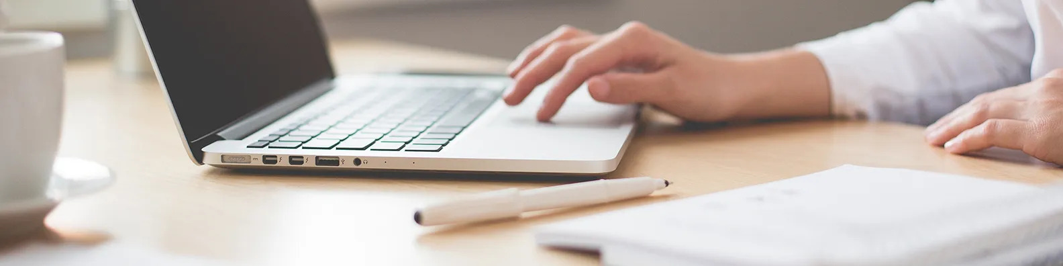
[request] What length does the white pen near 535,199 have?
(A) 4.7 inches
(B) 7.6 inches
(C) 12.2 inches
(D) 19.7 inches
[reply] (A) 4.7 inches
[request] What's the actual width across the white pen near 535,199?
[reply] 0.3 inches.
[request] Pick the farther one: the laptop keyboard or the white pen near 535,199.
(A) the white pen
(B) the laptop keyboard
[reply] (B) the laptop keyboard
